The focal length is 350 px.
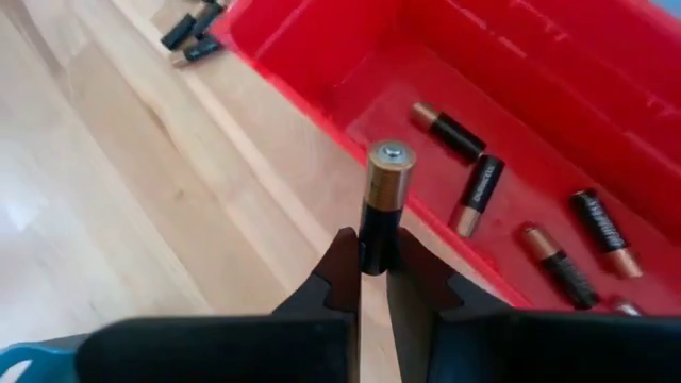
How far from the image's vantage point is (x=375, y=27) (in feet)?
0.702

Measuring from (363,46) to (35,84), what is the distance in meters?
0.285

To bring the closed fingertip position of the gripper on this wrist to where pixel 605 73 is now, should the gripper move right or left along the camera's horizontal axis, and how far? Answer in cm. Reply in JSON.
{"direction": "right", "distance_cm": 9.5}

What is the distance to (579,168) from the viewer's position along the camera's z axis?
0.196 meters

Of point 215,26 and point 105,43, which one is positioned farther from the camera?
point 105,43

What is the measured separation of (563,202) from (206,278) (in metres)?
0.231

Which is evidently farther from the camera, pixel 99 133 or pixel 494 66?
pixel 99 133

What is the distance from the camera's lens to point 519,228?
19.9 cm

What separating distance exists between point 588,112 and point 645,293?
106mm

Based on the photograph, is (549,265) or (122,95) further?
(122,95)

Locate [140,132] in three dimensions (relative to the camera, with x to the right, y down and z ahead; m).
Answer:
(-0.153, -0.044, 0.266)

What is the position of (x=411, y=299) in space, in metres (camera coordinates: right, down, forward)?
(0.016, 0.024, 0.076)

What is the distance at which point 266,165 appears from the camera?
24.1 cm

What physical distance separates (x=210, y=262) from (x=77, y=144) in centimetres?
15.4

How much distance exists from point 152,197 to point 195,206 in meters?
0.037

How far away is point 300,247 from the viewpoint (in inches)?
9.03

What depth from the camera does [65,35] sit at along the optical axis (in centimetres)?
29.4

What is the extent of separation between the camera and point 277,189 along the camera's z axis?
0.238 metres

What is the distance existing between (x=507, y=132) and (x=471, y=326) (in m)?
0.185

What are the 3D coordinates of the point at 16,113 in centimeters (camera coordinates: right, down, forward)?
(-27.7, -6.6, 29.4)

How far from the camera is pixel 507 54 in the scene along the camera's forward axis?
0.562ft

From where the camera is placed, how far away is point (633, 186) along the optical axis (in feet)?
0.569

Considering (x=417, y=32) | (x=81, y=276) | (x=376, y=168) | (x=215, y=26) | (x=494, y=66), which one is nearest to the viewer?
(x=376, y=168)

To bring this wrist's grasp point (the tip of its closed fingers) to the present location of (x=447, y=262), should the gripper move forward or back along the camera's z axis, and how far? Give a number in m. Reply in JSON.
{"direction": "forward", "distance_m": 0.099}

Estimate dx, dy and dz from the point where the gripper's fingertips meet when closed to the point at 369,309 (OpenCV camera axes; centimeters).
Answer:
(0.9, 5.6, 10.7)

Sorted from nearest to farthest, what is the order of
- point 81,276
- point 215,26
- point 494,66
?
point 215,26 → point 494,66 → point 81,276

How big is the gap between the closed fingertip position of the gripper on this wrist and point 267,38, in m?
0.106
